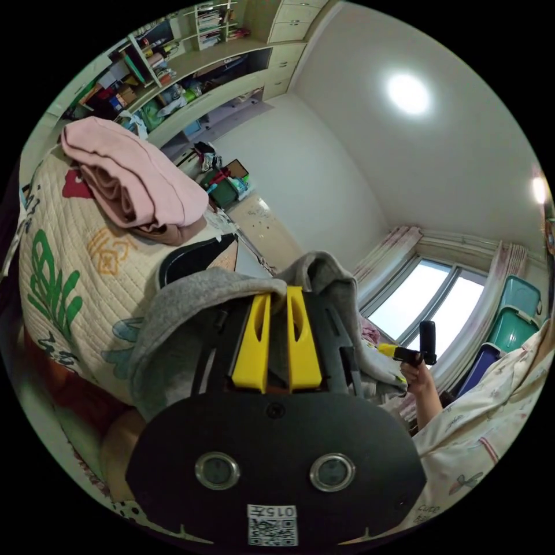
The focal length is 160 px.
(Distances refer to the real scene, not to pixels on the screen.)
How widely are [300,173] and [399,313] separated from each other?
3.700 meters

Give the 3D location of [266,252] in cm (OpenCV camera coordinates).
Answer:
(-26.2, -66.9, 349.9)

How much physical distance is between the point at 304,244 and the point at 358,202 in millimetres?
1937

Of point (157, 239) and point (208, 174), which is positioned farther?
point (208, 174)

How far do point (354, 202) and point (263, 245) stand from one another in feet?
8.695

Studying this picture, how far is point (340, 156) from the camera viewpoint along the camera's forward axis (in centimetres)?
324.4

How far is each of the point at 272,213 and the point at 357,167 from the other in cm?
272.7

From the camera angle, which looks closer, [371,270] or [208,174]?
[208,174]

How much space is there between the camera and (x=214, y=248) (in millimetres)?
628

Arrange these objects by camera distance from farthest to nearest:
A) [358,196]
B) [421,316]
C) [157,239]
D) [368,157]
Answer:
[358,196] > [368,157] > [421,316] > [157,239]

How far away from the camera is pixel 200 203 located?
0.502 m

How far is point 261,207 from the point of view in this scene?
3.304 m

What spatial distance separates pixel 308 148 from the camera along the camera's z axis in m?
3.086

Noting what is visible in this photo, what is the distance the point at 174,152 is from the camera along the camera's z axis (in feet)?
7.963

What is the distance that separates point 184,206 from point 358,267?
3.938 meters

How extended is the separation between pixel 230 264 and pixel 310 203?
3.466 metres

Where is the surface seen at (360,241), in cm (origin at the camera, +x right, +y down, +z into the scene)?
(222.6, -113.4, 401.9)

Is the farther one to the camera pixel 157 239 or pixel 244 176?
pixel 244 176

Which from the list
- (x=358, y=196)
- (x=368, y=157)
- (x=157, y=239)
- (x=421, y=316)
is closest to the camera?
(x=157, y=239)

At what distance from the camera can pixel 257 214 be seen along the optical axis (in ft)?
10.848

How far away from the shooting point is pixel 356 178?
348.5cm

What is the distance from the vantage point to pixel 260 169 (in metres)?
3.101

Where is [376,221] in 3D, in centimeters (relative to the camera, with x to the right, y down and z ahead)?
(279.4, -174.8, 395.1)
